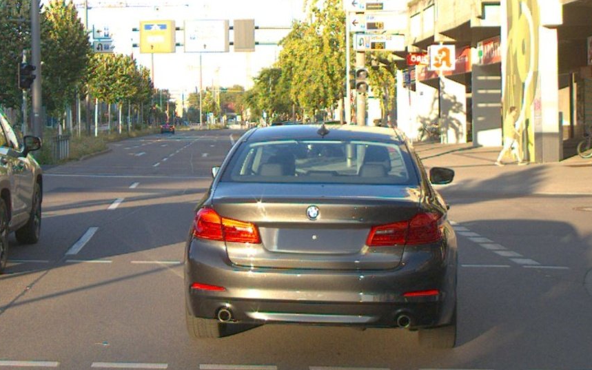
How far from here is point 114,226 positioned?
15420 mm

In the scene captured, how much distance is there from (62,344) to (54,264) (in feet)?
13.6

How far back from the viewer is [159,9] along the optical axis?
67.5 meters

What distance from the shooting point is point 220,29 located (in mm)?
67594

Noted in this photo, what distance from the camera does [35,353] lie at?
23.7 feet

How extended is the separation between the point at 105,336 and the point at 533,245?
7.48 meters

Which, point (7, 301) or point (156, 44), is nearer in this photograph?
point (7, 301)

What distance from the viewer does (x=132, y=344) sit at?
25.0ft

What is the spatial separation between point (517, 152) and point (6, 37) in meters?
20.8

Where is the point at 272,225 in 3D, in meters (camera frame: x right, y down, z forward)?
(-0.16, 0.25, 7.42)

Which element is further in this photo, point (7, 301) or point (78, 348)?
point (7, 301)

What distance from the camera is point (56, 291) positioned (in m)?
9.69

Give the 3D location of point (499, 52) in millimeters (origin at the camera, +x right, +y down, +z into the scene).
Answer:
(8094, -5026, 44794)

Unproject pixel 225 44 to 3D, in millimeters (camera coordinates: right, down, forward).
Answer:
(-4265, -8139, 67367)

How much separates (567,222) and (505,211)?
1.66 metres

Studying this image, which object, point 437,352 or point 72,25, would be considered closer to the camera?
point 437,352

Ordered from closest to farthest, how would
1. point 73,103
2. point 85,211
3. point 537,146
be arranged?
point 85,211 < point 537,146 < point 73,103

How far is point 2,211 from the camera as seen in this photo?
10468mm

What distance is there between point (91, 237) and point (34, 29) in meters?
24.4

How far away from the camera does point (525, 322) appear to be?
8.81 metres

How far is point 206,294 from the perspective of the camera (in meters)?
6.87

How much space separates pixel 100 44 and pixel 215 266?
62081 millimetres

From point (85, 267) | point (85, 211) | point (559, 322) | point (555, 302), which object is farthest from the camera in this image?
point (85, 211)
